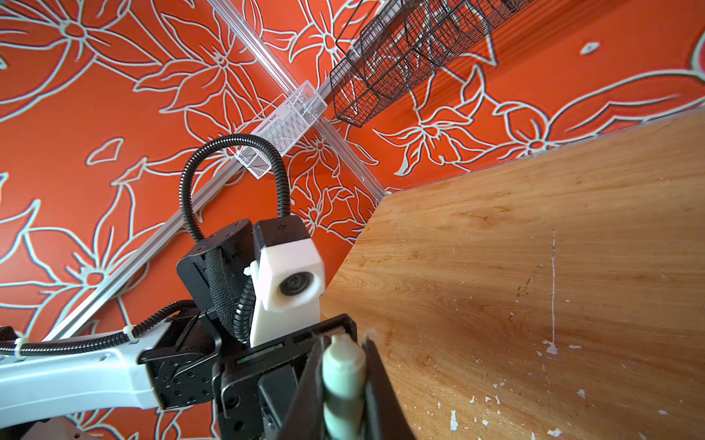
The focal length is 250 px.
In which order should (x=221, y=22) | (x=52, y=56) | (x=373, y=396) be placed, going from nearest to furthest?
1. (x=373, y=396)
2. (x=52, y=56)
3. (x=221, y=22)

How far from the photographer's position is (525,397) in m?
0.270

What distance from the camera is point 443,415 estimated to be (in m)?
0.313

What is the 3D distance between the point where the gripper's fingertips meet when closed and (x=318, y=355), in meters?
0.016

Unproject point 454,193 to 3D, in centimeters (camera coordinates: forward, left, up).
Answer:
(61.8, -27.5, 4.7)

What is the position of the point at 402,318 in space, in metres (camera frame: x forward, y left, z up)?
(0.466, -0.110, -0.187)

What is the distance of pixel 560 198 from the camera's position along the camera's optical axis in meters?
0.401

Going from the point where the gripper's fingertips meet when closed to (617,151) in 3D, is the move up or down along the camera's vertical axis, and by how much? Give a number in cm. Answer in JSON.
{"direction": "up", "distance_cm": 14.0}

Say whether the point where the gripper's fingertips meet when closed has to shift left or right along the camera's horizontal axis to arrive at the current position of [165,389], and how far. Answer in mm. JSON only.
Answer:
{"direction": "left", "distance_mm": 159}

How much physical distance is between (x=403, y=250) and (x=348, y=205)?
0.332m

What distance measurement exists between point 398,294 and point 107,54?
2.799 ft

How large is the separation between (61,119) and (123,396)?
623 millimetres

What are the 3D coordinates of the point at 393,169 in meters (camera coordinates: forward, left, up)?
(0.837, -0.165, 0.137)

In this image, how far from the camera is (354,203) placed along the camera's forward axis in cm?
91.0

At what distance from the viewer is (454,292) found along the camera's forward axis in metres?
0.425

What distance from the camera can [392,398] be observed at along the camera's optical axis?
6.5 centimetres

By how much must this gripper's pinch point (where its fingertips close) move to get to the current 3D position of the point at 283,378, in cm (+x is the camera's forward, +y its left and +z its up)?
(5.2, 3.5, -4.1)

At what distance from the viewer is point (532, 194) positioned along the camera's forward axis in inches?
17.60

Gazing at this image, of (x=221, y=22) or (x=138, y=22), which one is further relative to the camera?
(x=221, y=22)

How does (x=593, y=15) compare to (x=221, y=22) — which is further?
(x=221, y=22)

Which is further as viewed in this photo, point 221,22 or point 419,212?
point 221,22

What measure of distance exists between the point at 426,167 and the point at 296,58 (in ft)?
1.612

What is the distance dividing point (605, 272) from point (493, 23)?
15.80 inches

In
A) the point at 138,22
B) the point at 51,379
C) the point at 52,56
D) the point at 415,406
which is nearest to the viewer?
the point at 51,379

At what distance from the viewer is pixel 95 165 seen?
1.821ft

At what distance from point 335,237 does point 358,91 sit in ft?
1.422

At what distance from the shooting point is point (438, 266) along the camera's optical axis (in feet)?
1.606
